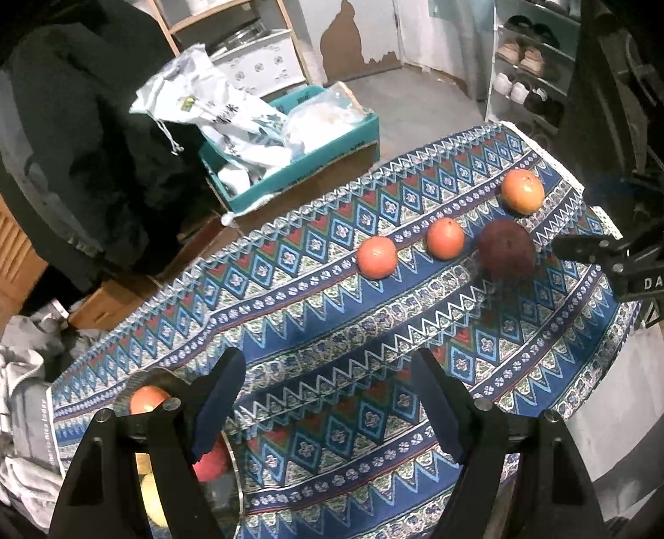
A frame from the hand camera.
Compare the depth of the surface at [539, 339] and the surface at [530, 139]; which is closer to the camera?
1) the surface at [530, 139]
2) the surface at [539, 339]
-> 2) the surface at [539, 339]
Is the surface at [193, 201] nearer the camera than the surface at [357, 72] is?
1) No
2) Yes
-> 2) Yes
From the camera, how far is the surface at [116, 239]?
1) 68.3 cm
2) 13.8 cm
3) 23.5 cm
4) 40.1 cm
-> 4) 40.1 cm
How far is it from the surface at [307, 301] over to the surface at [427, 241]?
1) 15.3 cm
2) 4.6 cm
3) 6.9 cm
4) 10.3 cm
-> 1) 15.3 cm
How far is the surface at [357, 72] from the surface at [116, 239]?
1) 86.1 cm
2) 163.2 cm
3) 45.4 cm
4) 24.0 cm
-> 2) 163.2 cm
